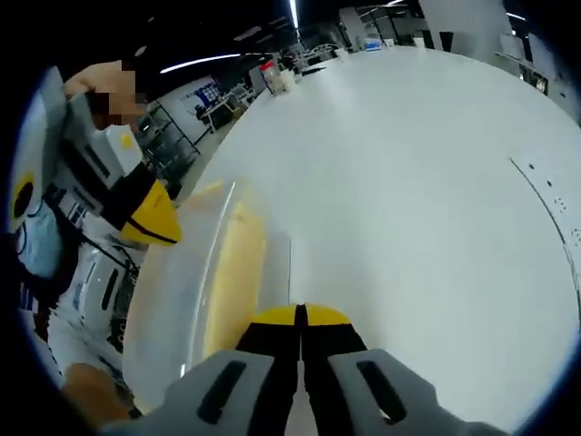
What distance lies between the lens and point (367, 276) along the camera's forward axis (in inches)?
5.00

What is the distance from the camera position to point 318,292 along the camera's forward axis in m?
0.134

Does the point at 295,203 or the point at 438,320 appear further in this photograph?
the point at 295,203

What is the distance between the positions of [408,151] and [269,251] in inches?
7.35

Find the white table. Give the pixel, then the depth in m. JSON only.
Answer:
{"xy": [408, 182], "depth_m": 0.160}

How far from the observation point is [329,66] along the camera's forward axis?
763mm

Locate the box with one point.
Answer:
(172, 300)

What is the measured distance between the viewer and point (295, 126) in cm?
33.6

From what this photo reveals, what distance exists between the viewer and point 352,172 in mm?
196

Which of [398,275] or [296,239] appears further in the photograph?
[296,239]

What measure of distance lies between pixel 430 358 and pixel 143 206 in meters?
0.190

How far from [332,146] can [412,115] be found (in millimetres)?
142

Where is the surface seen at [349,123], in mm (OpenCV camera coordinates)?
(76, -152, 267)

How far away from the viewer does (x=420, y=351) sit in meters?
0.080

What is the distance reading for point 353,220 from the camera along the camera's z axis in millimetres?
160

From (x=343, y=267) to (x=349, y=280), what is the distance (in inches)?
0.46

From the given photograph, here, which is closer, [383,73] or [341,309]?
[341,309]

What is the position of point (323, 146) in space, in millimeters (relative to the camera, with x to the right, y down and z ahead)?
(31, -103, 250)

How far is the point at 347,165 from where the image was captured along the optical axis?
20.7cm
